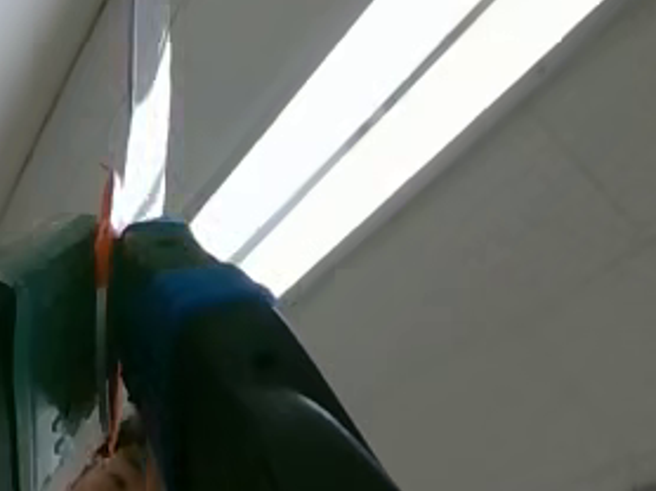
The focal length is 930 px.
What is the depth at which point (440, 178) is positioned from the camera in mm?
1573

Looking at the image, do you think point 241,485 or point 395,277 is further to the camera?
point 395,277

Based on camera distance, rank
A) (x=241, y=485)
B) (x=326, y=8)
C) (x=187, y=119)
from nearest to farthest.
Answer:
1. (x=241, y=485)
2. (x=326, y=8)
3. (x=187, y=119)

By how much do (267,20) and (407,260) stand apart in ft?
1.614

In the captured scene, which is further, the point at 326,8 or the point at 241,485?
the point at 326,8

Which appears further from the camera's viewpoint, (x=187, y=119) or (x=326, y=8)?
(x=187, y=119)

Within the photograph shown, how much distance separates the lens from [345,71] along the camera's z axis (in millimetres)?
1571

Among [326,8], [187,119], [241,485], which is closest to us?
[241,485]

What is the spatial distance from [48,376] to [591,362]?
5.053 ft

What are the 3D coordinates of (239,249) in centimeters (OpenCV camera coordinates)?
(-18.5, 0.7, 189.8)

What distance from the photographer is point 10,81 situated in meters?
1.836

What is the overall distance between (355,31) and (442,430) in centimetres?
77.6

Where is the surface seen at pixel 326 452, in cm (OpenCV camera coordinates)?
(0.0, 1.7, 7.6)

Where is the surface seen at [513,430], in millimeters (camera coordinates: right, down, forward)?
(324, 330, 1716)

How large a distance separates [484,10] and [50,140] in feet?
3.750

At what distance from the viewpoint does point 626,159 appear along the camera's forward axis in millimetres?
1390

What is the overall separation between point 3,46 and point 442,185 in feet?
2.831

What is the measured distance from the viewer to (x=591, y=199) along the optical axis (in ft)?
4.742

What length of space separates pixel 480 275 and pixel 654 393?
12.74 inches

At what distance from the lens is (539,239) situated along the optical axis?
1522mm

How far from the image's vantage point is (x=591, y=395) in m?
1.595

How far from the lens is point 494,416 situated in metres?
1.727

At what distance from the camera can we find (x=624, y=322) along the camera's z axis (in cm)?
150.5
